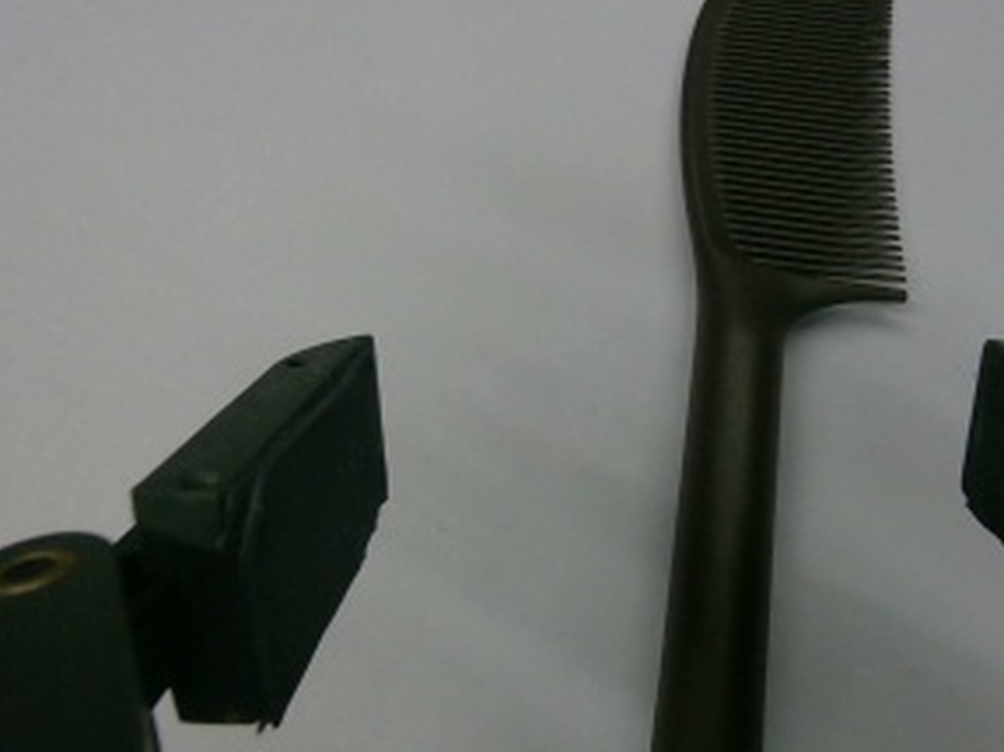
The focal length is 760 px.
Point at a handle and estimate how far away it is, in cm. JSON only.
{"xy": [708, 708], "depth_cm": 13.6}
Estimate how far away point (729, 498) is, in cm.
14.8
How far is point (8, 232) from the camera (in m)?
0.192
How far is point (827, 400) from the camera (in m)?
0.162
